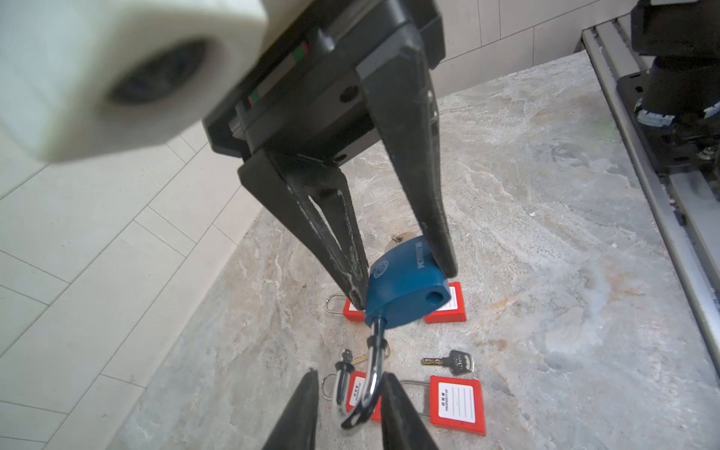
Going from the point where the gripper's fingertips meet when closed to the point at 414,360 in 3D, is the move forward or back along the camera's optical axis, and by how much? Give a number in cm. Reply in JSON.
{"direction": "forward", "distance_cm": 19.3}

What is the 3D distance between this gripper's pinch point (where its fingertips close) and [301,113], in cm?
9.5

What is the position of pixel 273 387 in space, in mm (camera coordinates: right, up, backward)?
(-103, -193, -352)

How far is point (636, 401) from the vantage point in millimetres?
196

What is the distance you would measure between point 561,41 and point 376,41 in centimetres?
71.8

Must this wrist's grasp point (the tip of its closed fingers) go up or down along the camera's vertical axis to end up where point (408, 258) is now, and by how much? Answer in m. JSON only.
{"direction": "up", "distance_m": 0.043}

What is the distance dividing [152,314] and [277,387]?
35.5cm

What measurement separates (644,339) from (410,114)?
0.962 ft

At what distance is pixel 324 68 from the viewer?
8.3 centimetres

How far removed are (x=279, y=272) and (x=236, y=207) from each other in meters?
0.282

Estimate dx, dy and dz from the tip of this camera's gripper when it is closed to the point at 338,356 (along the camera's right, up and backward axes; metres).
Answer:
(-0.010, -0.094, -0.240)

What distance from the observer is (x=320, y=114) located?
0.312 feet

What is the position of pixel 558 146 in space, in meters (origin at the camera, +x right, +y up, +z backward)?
(0.314, 0.129, -0.373)

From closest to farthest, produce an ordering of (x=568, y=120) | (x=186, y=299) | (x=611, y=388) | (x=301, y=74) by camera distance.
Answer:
(x=301, y=74) → (x=611, y=388) → (x=568, y=120) → (x=186, y=299)

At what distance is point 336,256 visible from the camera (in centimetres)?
11.0

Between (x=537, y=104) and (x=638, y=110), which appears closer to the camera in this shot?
(x=638, y=110)

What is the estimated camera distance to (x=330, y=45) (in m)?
0.083

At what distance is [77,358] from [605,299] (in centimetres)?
75.2

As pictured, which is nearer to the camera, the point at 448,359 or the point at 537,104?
the point at 448,359

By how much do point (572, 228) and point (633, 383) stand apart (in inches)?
6.07

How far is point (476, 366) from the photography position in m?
0.256

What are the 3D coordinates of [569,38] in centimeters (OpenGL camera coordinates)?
(46.3, 39.0, -52.4)

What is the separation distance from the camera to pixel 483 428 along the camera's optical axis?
0.694ft

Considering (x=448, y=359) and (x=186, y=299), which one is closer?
(x=448, y=359)

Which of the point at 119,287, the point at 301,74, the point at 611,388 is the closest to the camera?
the point at 301,74

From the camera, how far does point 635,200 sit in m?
0.282

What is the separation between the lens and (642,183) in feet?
0.954
